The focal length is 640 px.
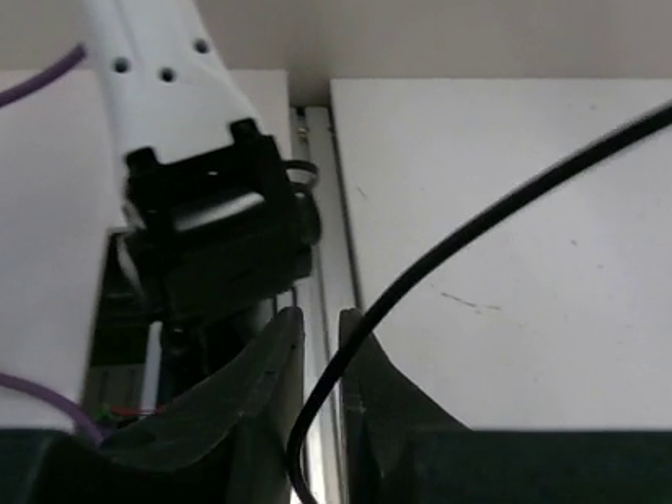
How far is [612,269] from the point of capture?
0.449 metres

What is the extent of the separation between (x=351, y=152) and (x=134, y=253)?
11.11 inches

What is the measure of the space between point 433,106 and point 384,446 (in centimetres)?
52.5

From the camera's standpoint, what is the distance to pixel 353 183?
49.5 centimetres

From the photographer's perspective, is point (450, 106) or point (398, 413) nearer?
point (398, 413)

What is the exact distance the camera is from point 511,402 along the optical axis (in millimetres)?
375

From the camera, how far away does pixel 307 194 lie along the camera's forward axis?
0.985 ft

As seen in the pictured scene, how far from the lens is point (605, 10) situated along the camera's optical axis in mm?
557

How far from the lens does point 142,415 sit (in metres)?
0.352

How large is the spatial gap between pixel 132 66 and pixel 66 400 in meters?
0.193

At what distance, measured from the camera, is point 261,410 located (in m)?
0.088

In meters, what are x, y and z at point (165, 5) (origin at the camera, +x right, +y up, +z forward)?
(-0.074, 0.107, 0.276)

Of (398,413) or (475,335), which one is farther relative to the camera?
(475,335)

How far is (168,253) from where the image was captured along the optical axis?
262mm

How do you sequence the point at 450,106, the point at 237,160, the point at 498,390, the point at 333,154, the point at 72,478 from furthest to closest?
the point at 450,106, the point at 333,154, the point at 498,390, the point at 237,160, the point at 72,478

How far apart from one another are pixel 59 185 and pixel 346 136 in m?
0.227

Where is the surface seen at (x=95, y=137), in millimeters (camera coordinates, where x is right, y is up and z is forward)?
(-192, 91, 511)
